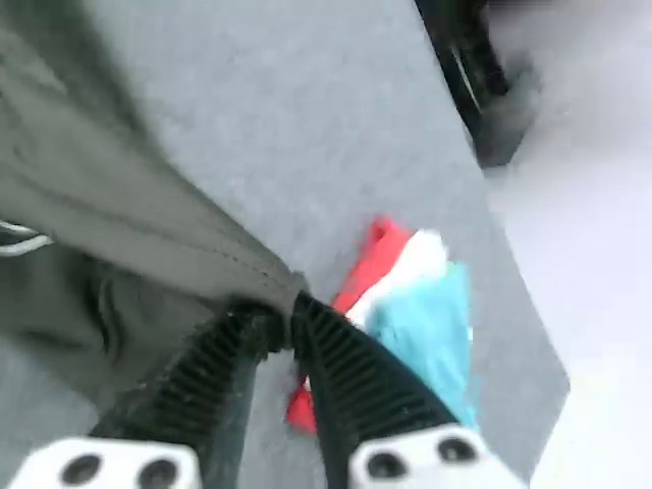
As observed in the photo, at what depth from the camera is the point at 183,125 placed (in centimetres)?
28.6

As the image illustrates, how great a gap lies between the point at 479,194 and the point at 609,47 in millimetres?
847

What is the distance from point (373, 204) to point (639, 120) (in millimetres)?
739

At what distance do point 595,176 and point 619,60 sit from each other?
0.37 meters

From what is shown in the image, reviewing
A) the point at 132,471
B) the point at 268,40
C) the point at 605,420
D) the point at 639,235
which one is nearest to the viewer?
the point at 132,471

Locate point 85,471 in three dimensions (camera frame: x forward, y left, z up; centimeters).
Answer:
(7.3, 3.7, -3.7)

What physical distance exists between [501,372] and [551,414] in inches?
4.66

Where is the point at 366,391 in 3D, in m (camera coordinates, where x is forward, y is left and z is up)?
(0.094, -0.009, -0.031)

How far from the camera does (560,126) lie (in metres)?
0.97

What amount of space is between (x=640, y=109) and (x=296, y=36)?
0.82 metres

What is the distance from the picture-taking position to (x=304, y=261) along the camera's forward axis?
337 mm

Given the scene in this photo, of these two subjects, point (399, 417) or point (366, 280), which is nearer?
point (399, 417)

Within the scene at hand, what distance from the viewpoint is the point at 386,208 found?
0.39 metres

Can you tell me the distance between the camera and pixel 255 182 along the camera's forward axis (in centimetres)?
31.3

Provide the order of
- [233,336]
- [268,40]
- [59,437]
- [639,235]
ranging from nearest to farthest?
[233,336]
[59,437]
[268,40]
[639,235]

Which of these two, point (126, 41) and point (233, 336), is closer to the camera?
point (233, 336)

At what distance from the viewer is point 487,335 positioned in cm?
47.3

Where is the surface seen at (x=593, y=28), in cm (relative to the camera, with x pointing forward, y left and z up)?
(109.0, -64.3, 49.6)

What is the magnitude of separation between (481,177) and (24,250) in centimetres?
39.0

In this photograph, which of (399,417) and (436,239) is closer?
(399,417)

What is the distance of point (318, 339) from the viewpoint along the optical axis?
11.2cm

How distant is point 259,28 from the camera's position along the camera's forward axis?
1.035 ft

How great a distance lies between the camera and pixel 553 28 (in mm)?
1178
